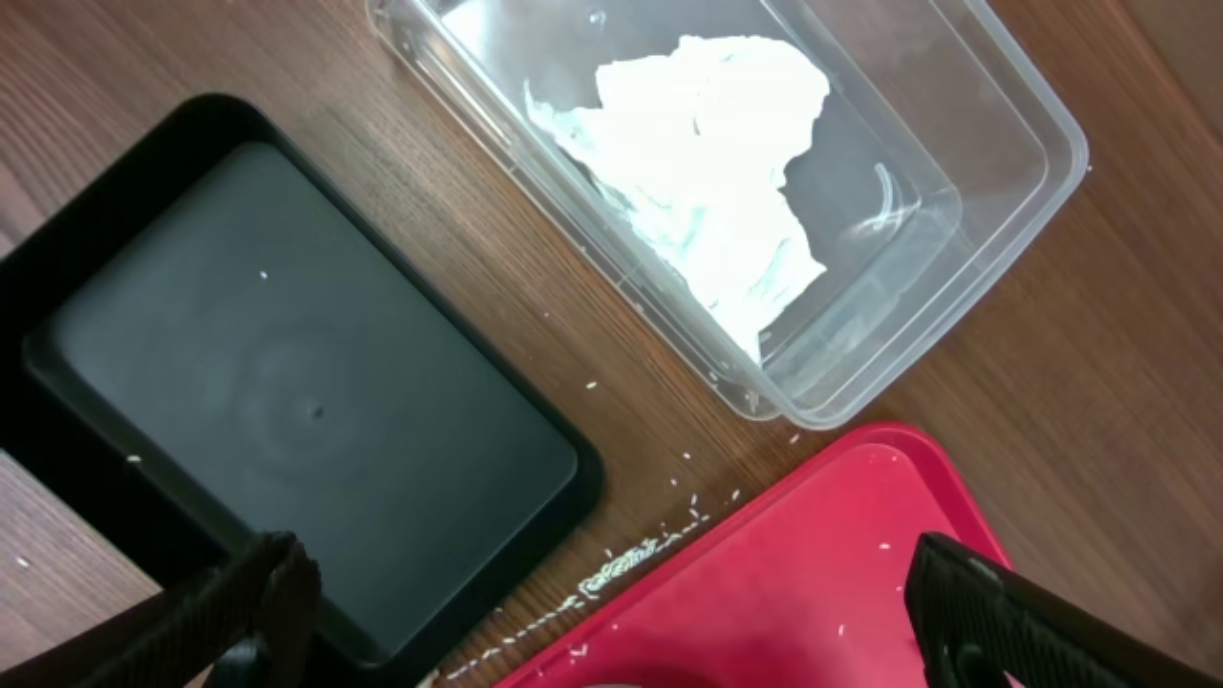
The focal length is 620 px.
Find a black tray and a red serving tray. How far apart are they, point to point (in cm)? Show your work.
Black tray: at (253, 385), depth ≈ 31.9 cm
Red serving tray: at (771, 608), depth ≈ 36.3 cm
Gap across the image ≈ 31.0 cm
Depth gap = 36.3 − 31.9 = 4.4 cm
Total distance = √(gap across the image² + depth gap²) = √(31.0² + 4.4²) = 31.3 cm
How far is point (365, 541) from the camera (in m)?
0.329
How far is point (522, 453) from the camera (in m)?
0.339
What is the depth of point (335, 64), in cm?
32.3
